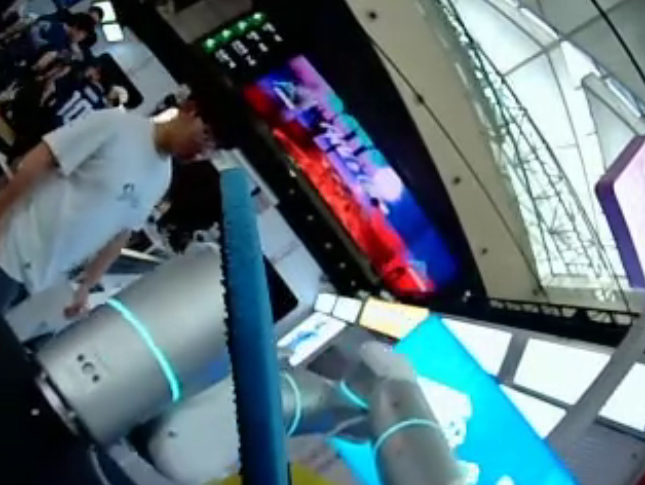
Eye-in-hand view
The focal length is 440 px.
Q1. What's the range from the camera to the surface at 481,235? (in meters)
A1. 6.037

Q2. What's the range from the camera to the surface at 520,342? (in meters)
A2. 3.738

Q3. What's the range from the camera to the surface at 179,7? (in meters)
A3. 5.903

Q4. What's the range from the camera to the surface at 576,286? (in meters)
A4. 5.014

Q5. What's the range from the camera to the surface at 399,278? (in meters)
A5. 6.663

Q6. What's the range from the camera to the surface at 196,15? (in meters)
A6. 5.957

